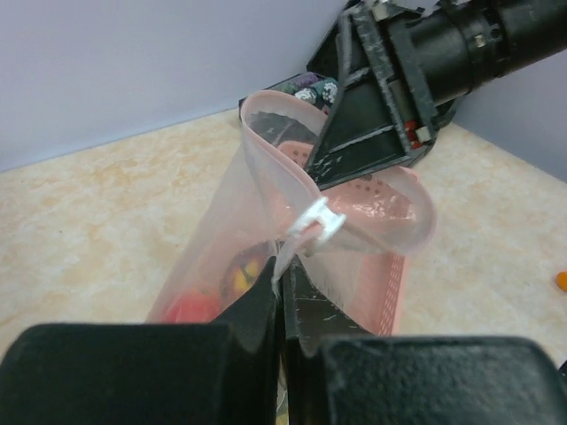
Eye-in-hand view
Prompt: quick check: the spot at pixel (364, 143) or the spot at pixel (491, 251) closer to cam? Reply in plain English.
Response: Measured from the camera, the closer of the spot at pixel (364, 143) and the spot at pixel (491, 251) is the spot at pixel (364, 143).

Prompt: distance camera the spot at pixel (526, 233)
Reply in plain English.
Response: Relative to the camera, the spot at pixel (526, 233) sits at a depth of 58.3 centimetres.

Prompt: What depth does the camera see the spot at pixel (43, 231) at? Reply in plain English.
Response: The depth of the spot at pixel (43, 231) is 53.7 centimetres.

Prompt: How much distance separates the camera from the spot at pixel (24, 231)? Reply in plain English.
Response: The photo places the spot at pixel (24, 231) at a depth of 53.5 centimetres.

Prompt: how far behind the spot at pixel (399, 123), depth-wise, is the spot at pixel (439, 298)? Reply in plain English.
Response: The distance from the camera to the spot at pixel (439, 298) minus the distance to the spot at pixel (399, 123) comes out to 24.4 centimetres.

